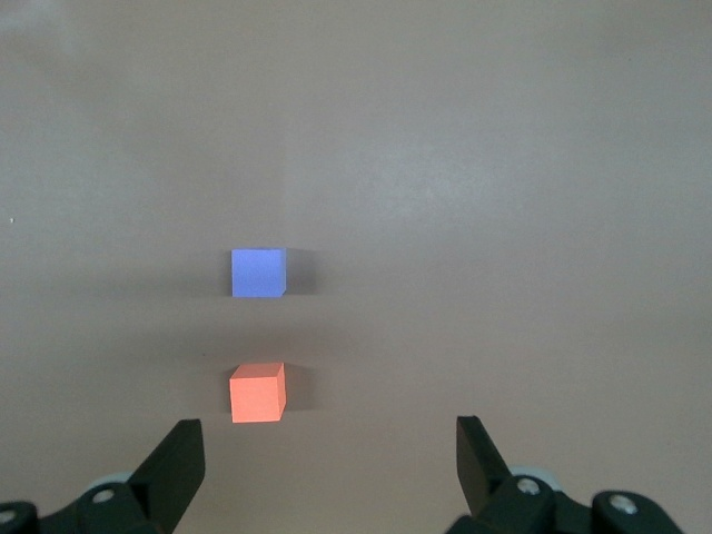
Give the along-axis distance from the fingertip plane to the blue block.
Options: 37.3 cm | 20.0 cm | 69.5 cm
37.3 cm
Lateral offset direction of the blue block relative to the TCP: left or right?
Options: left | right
left
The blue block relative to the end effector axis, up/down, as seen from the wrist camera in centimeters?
up: 1.8 cm
